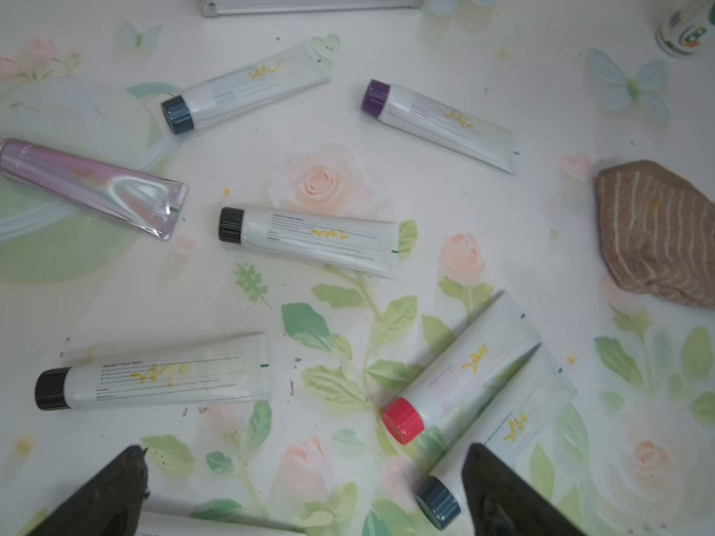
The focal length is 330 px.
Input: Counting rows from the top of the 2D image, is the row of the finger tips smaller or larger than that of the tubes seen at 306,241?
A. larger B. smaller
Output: A
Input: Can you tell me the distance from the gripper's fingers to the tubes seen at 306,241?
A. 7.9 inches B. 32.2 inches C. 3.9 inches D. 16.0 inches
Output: A
